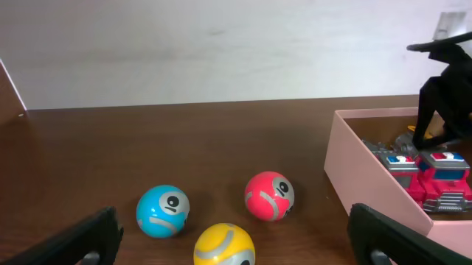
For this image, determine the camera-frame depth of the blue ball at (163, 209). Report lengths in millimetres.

It's 251 mm away.

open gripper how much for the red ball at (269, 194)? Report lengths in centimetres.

It's about 5.6 cm across.

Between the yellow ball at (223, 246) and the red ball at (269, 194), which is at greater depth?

My answer is the red ball.

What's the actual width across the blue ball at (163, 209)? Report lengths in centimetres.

My estimate is 5.6 cm.

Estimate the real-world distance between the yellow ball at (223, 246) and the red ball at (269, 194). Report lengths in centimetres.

Just about 8.2 cm.

